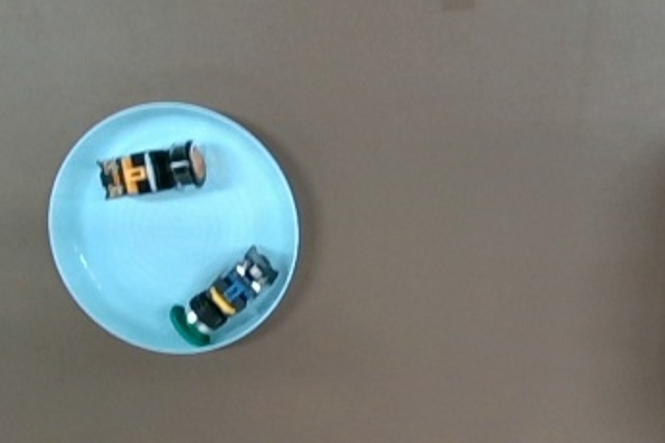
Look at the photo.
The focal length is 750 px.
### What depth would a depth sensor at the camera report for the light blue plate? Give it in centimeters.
It's roughly 56.4cm from the lens.

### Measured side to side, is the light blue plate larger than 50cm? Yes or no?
No

